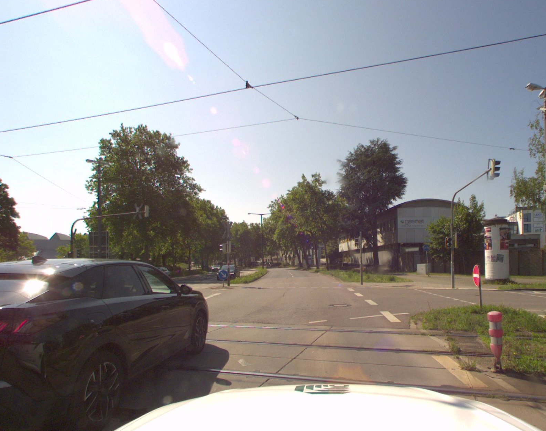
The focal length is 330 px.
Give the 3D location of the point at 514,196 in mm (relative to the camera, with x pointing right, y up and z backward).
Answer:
(18221, 1553, -23358)

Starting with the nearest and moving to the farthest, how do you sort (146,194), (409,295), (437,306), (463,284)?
(437,306) < (409,295) < (463,284) < (146,194)

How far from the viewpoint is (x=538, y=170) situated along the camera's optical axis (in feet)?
79.1

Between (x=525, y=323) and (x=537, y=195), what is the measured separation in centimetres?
2240

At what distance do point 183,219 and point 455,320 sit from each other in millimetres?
40215

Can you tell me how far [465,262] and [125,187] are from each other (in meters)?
36.5

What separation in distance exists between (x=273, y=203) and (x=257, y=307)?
58.2 m

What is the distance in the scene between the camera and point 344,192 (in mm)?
45443

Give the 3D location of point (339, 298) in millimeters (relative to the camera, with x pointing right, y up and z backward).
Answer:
(2602, -3188, -12475)

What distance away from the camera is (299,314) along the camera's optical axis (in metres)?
9.08

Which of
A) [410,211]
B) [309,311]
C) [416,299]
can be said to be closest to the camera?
[309,311]

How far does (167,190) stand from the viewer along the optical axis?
44289mm

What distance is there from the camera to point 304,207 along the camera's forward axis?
42.2 meters

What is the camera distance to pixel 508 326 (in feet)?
20.8

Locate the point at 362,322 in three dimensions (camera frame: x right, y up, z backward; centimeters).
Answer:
(221, -258, -777)

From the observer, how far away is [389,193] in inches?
1650

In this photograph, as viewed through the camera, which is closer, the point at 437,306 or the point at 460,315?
the point at 460,315

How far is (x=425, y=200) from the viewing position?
43510 millimetres

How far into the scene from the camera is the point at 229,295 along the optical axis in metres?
15.2

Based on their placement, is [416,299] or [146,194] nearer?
[416,299]

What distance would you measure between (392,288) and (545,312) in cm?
992

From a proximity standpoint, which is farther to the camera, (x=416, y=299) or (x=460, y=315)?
(x=416, y=299)

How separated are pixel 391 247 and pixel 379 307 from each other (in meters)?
39.9
